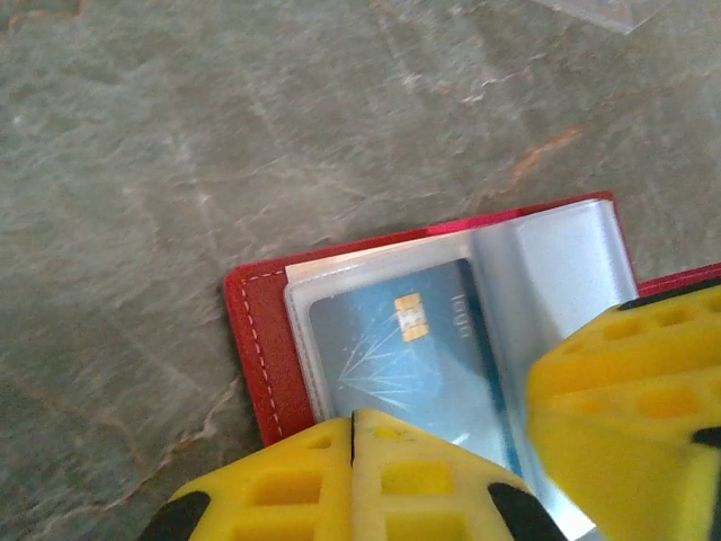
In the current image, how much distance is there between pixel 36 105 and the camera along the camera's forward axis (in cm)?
8.0

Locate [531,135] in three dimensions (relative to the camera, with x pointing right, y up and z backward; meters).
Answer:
(0.065, 0.050, -0.162)

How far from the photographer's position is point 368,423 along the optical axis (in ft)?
0.27

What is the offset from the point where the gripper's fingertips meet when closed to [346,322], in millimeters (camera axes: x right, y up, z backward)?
(-3, 23, -9)

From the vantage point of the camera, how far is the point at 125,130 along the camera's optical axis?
88 mm

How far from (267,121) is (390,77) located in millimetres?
44

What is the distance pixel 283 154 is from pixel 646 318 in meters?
0.10

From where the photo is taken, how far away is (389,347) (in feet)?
0.35

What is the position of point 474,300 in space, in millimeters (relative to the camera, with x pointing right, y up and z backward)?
(33, -8, -124)

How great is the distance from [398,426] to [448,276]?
0.05 metres

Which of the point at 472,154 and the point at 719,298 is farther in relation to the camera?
the point at 472,154

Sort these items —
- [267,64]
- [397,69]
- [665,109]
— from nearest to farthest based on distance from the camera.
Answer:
1. [267,64]
2. [397,69]
3. [665,109]

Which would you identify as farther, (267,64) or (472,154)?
(472,154)

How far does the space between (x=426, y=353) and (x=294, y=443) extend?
0.05m

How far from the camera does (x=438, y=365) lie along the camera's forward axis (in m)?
0.11

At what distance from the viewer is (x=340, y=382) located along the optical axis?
99 mm

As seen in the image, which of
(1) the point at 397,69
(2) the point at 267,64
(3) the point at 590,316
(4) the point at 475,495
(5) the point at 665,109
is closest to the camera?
(4) the point at 475,495

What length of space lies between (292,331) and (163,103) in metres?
0.06

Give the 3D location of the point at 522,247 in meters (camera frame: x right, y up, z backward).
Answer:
(0.053, 0.008, -0.139)

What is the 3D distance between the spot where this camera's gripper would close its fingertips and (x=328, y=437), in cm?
1.6

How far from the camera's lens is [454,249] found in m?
0.12

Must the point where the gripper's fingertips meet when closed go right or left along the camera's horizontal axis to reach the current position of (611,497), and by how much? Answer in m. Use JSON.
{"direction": "right", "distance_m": 0.050}

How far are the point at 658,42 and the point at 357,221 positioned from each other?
0.761ft

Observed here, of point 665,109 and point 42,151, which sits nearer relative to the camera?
point 42,151

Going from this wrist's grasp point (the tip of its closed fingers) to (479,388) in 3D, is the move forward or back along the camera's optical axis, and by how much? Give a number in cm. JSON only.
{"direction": "forward", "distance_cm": 2.6}

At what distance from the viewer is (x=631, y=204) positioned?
7.72 inches

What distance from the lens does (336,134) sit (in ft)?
0.38
